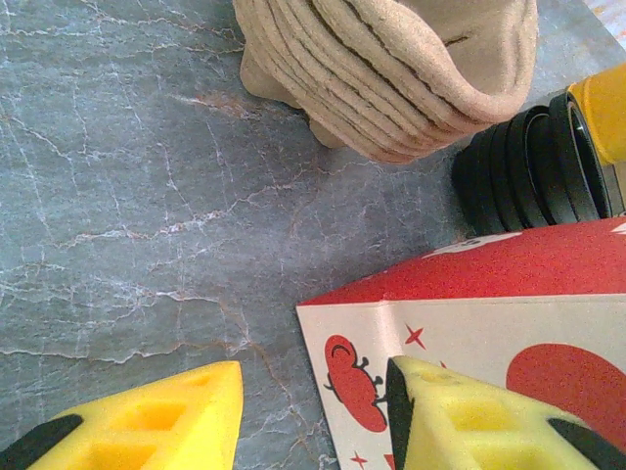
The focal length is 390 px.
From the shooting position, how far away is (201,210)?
6.08 inches

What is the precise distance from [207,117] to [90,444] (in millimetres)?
132

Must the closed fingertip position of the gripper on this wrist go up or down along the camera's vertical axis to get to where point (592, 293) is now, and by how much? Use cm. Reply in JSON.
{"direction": "up", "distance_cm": 2.1}

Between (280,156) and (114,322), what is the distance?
0.322 ft

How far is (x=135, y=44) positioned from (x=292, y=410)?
0.533ft

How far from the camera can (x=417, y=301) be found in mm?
126

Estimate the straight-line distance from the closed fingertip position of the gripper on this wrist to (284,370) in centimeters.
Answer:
7.6

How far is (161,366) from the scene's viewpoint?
0.453ft

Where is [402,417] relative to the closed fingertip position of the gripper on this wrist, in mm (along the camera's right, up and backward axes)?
(18, -2, 16)

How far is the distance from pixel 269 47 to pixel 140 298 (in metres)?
0.097

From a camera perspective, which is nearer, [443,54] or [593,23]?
[443,54]

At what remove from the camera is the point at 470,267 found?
142mm

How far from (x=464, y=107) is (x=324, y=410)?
0.137 m

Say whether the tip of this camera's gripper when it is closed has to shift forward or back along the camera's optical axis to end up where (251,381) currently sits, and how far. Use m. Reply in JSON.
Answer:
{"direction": "forward", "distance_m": 0.063}

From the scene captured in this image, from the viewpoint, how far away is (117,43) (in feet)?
0.476

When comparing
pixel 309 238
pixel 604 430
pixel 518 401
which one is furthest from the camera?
pixel 309 238

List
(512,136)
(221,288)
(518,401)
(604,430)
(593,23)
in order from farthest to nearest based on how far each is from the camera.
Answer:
(593,23) → (512,136) → (221,288) → (604,430) → (518,401)

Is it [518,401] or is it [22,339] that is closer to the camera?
[518,401]

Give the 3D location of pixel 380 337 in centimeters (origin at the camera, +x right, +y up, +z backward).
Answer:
(2.6, -3.6, -13.7)

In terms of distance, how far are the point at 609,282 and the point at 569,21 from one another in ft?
1.537

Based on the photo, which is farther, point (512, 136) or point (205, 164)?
point (512, 136)

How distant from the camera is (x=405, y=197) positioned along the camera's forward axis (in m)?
0.225

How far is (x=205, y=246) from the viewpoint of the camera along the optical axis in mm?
153

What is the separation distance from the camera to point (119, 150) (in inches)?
5.52

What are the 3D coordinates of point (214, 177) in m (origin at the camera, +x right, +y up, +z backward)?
(-0.039, 0.024, -0.160)

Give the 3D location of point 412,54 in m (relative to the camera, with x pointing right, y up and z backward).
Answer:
(0.029, 0.050, -0.106)

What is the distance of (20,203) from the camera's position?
12.1 centimetres
